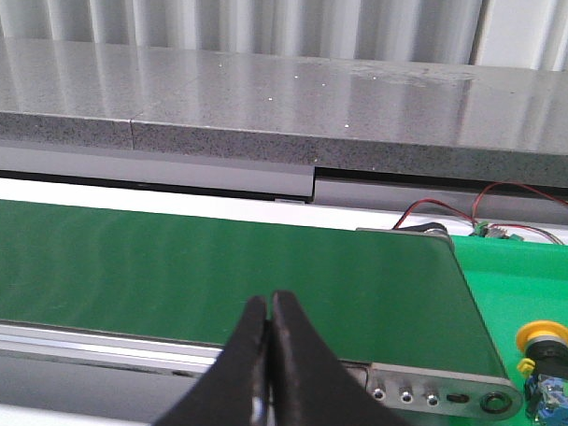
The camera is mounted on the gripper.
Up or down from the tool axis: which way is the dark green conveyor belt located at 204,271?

down

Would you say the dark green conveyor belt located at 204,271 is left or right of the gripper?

left

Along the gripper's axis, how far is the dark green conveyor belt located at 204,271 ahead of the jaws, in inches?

7.5 in

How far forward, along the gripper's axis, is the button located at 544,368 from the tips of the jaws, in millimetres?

149 mm

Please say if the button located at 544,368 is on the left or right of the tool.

right

